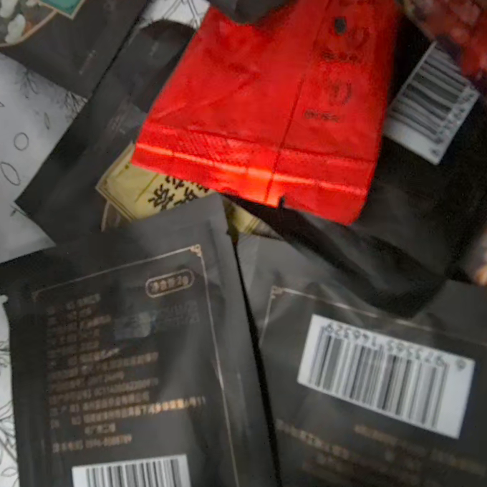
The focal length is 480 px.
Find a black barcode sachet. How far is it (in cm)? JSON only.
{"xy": [377, 371], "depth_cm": 11.0}
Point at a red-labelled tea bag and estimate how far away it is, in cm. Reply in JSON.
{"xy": [268, 112], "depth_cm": 10.9}
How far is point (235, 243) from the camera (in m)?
0.131
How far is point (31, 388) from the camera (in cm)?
14.4
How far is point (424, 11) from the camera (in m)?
0.094
